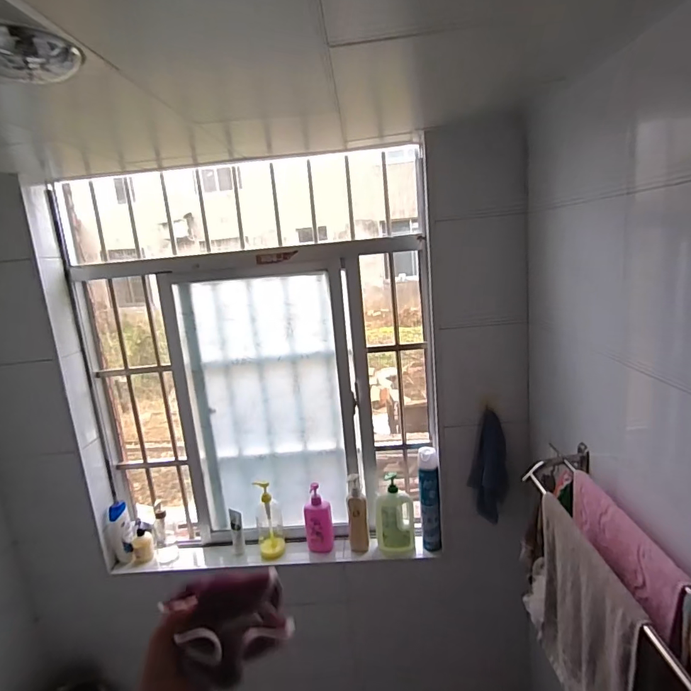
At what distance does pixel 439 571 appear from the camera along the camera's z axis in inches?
69.68

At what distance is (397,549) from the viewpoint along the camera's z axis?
1.511m

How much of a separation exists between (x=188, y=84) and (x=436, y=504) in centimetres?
148.2

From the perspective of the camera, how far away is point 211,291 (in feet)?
4.890

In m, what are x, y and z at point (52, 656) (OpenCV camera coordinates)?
(-0.987, 1.049, 1.531)

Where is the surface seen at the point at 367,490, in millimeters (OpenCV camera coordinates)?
(77, 502, 1573)

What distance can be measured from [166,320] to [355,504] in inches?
34.38

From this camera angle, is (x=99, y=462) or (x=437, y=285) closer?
(x=437, y=285)

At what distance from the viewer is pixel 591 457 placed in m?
0.984

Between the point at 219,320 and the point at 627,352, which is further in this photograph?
the point at 219,320

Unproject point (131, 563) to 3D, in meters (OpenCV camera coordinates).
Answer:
(-0.760, 0.774, 1.611)

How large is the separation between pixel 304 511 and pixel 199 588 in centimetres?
106.6

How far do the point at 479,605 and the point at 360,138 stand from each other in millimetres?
1678

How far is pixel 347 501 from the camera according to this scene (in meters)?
1.527

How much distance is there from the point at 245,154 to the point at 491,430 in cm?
112.8

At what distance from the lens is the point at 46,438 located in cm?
144.4

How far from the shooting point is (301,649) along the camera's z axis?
1746 millimetres

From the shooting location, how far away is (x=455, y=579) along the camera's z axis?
173.7cm

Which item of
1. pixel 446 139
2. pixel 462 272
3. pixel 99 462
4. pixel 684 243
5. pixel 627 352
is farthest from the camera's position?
pixel 99 462

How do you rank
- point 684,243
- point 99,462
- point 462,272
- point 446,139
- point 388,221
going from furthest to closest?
point 99,462
point 388,221
point 462,272
point 446,139
point 684,243

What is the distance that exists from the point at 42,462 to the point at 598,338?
1629 millimetres

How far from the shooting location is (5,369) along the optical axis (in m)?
1.424

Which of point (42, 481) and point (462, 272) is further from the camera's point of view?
point (42, 481)
